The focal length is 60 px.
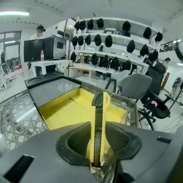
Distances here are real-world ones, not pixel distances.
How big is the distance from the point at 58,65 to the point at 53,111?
1.183 meters

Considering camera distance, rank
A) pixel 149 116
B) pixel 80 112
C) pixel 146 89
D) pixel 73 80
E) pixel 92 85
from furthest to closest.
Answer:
pixel 149 116
pixel 146 89
pixel 92 85
pixel 73 80
pixel 80 112

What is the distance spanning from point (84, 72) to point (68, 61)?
101.2cm

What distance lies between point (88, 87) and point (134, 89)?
701mm

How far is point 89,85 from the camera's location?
17.52 inches

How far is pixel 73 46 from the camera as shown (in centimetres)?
129.7

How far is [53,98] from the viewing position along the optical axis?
181mm

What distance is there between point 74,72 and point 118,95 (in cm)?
227.9

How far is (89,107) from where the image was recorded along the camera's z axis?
247 mm

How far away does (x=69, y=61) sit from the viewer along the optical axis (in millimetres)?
1304

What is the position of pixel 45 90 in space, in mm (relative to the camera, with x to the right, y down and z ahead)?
(-186, -5, 211)

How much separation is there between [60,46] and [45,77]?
119.2 centimetres

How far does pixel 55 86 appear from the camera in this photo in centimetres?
25.1

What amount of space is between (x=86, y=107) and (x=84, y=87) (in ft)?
0.751

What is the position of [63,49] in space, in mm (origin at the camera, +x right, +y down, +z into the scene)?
(-637, -937, 1140)

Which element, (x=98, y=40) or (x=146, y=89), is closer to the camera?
(x=146, y=89)

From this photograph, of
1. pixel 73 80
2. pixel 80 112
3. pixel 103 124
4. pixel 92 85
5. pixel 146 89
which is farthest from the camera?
pixel 146 89

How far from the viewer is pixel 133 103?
0.308 meters

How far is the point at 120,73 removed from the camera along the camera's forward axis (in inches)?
42.87

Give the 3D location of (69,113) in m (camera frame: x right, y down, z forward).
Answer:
(-0.081, 0.079, 0.205)

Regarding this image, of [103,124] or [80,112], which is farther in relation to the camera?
[80,112]

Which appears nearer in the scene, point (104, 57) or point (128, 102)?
point (128, 102)

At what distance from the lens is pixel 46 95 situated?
18.6 centimetres
